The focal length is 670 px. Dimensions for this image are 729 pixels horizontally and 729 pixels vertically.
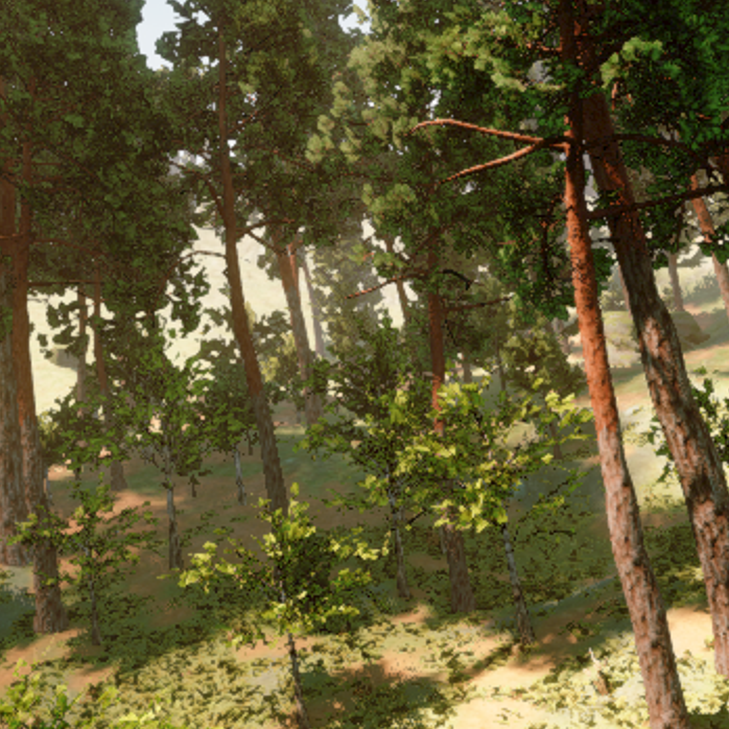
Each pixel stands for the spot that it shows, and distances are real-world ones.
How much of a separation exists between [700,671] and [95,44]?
86.8 feet

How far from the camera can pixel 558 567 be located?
97.3 ft

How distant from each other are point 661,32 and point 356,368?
22.7 meters

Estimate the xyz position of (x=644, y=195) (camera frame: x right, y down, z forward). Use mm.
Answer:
(16475, -10239, 38581)

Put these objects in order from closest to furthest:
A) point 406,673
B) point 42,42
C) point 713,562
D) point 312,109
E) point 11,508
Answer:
point 713,562 < point 406,673 < point 42,42 < point 312,109 < point 11,508

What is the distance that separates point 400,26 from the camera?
2154 cm

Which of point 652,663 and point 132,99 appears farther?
point 132,99

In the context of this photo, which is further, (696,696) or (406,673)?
(406,673)

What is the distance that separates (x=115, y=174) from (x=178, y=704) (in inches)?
710

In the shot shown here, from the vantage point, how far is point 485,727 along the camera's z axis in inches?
647

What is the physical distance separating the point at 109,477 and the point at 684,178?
3881 centimetres

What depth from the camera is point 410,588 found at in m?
26.7

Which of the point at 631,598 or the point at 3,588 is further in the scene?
the point at 3,588

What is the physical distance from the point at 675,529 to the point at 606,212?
1801cm

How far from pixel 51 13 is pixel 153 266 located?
36.2 ft

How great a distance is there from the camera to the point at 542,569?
1165 inches

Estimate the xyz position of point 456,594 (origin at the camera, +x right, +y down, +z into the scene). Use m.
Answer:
(3.10, 7.54, 24.30)

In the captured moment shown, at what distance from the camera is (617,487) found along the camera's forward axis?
42.6 feet

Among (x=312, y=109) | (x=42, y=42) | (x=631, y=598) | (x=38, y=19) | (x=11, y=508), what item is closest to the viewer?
(x=631, y=598)

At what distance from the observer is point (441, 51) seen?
587 inches

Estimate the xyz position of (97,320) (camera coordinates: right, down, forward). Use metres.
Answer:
(-10.66, -1.95, 26.43)

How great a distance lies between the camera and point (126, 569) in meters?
30.9

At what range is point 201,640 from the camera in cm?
2384
